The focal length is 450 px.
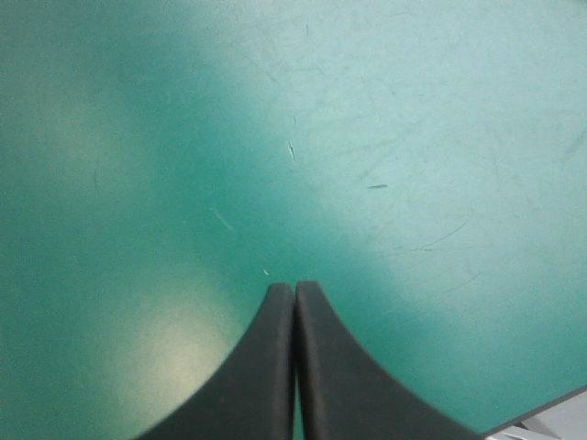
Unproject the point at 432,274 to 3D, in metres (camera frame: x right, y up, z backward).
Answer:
(0.073, -0.039, -0.233)

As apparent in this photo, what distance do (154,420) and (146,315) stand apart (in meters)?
0.055

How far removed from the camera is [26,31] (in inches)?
11.30

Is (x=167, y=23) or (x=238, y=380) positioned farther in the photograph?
(x=167, y=23)

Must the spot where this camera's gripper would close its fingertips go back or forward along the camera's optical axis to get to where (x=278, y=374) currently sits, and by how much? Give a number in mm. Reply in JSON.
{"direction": "back", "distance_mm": 44}

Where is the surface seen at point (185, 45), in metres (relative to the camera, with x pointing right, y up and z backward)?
(-0.062, 0.090, -0.269)

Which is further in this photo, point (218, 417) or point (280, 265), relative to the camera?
point (280, 265)

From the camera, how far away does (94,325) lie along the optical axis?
0.256 m

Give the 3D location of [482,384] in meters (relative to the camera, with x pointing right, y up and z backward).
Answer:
(0.094, -0.091, -0.223)

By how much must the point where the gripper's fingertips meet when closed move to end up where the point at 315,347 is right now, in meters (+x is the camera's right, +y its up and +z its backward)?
(0.003, 0.004, 0.036)

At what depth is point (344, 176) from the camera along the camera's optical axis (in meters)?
0.246

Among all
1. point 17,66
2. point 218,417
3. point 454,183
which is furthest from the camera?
point 17,66

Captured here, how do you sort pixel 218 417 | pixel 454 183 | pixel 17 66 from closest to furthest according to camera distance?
pixel 218 417 < pixel 454 183 < pixel 17 66

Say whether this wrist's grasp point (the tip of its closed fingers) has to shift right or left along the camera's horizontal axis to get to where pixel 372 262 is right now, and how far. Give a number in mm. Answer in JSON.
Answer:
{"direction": "right", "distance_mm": 42}

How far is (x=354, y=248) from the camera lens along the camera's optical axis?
24.0 centimetres

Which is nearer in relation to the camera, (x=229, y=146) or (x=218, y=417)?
(x=218, y=417)

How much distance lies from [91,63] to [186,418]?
0.263 meters

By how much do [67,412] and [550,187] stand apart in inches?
11.11

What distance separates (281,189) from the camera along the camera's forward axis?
0.820 ft

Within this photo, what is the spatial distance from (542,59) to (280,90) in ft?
0.453

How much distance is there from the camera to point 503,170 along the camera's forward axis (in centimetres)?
23.4

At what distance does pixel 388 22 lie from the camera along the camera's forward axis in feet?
0.827

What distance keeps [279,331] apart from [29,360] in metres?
0.232

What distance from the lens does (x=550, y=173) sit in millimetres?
230

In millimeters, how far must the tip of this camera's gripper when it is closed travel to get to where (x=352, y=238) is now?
125

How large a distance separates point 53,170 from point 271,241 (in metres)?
0.138

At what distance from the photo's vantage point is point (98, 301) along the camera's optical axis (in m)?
0.258
